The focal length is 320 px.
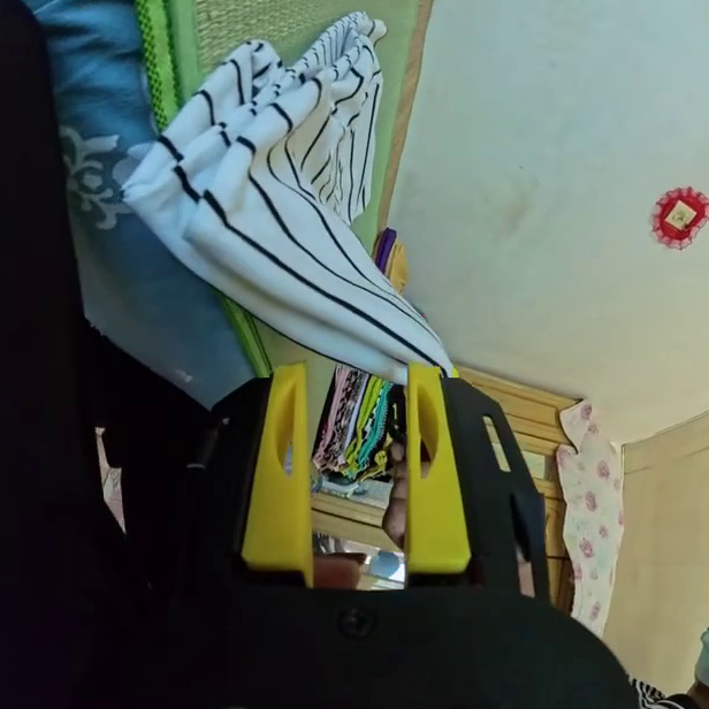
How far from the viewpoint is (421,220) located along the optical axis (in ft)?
4.339

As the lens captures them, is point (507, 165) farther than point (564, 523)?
No

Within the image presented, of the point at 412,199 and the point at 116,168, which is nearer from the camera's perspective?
the point at 116,168

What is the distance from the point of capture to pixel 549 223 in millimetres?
1134

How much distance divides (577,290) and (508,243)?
431 millimetres

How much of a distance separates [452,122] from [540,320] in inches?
42.16

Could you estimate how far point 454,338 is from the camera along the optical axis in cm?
184.5

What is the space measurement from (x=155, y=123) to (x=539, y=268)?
1540mm

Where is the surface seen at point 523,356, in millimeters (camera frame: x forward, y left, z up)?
(1784, -1002, 1)

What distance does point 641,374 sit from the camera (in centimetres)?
156.3

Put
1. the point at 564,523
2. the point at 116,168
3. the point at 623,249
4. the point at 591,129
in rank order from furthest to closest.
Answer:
the point at 564,523 → the point at 623,249 → the point at 591,129 → the point at 116,168

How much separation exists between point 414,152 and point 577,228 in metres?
0.720

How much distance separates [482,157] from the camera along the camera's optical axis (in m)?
1.021

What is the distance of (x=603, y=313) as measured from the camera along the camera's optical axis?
4.460ft

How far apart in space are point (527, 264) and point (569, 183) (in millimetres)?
423

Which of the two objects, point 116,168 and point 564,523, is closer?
point 116,168

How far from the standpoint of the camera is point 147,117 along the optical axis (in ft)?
0.414

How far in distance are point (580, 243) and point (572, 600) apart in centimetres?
188.8

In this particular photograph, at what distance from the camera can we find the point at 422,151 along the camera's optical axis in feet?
3.520

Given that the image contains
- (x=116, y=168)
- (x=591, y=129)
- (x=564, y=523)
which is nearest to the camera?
(x=116, y=168)

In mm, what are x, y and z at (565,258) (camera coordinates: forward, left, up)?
(1225, -924, 436)

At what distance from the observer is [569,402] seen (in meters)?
1.937

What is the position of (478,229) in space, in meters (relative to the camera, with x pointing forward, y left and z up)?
(1.273, -0.522, 0.534)
